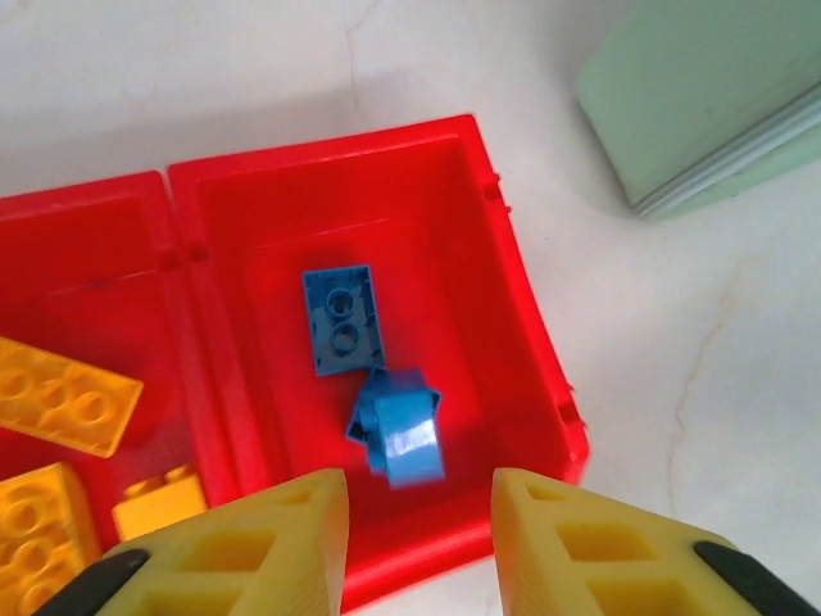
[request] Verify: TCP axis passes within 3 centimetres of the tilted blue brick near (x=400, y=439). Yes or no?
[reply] no
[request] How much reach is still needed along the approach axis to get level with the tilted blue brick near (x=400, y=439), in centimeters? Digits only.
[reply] 9.0
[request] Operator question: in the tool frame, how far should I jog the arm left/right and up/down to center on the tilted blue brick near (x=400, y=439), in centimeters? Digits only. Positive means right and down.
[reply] (-0.6, 6.3)
